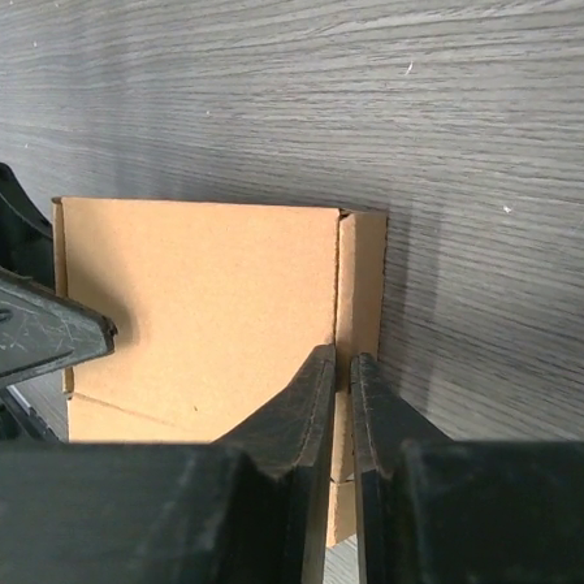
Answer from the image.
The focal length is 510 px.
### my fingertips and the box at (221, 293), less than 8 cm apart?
yes

